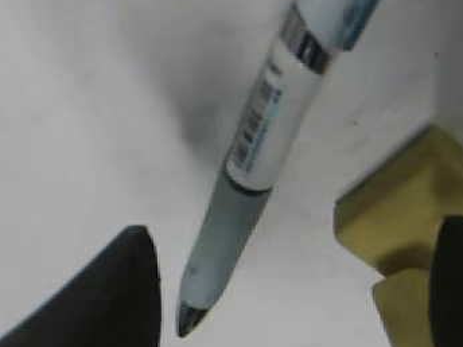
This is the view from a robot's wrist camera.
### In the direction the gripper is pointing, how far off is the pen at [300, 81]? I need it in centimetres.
2.9

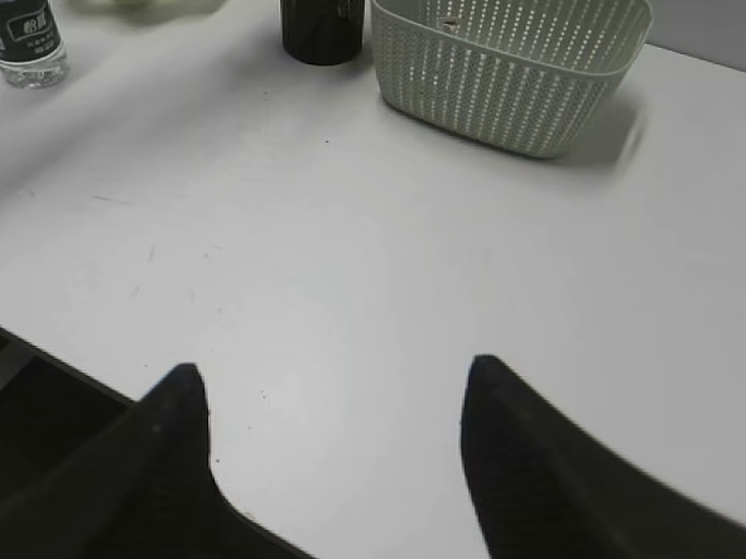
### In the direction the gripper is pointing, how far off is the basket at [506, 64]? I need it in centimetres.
36.8

